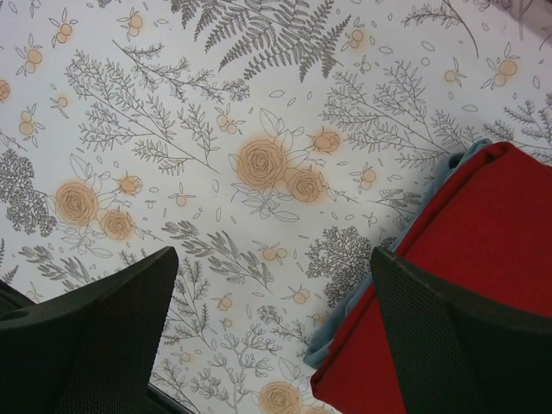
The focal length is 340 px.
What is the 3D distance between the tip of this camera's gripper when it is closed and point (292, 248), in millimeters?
144

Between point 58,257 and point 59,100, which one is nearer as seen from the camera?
point 59,100

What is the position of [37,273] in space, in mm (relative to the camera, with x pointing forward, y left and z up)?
(316, 225, -59)

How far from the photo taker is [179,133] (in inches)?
11.19

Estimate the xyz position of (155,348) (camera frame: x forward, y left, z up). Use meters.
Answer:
(0.124, 0.044, -0.051)

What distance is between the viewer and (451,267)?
22.6 centimetres

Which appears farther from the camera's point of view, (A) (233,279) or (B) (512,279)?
(A) (233,279)

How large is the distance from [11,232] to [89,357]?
0.306 meters

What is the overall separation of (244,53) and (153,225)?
0.540ft

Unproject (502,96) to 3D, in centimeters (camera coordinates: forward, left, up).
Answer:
(25.9, -17.5, 8.9)

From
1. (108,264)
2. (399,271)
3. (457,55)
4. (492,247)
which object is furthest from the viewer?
(108,264)

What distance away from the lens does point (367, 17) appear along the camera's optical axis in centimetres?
25.8

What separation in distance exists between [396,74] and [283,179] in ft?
0.397

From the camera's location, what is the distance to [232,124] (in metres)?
0.279

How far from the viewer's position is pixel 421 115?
0.266 meters

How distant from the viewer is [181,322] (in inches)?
12.27

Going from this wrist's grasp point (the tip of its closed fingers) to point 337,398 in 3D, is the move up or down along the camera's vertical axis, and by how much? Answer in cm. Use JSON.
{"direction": "down", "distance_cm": 11.9}

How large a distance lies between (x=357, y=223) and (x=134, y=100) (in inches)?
8.40

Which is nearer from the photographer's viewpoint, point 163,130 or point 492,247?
point 492,247

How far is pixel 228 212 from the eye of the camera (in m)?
0.292

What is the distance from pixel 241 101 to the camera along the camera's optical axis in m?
0.276

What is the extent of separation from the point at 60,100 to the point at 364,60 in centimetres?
25.6

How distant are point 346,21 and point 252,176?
0.141 meters

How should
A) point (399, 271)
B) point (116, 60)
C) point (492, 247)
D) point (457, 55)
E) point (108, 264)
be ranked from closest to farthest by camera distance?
point (399, 271) → point (492, 247) → point (457, 55) → point (116, 60) → point (108, 264)

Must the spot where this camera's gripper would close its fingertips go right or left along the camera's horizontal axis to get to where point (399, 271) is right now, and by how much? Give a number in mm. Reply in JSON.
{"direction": "right", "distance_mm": 44}

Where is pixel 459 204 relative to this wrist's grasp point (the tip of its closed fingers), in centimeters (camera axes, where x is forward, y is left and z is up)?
(6.9, -12.0, 2.3)

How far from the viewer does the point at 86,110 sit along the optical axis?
28.7 cm
